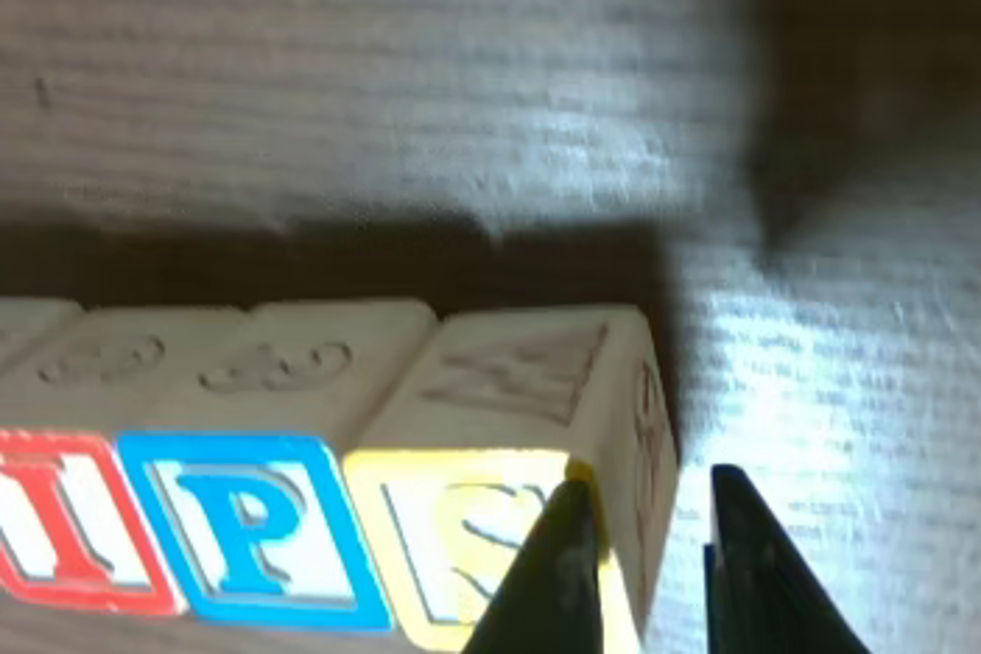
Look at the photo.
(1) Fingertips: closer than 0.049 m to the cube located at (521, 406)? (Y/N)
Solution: Y.
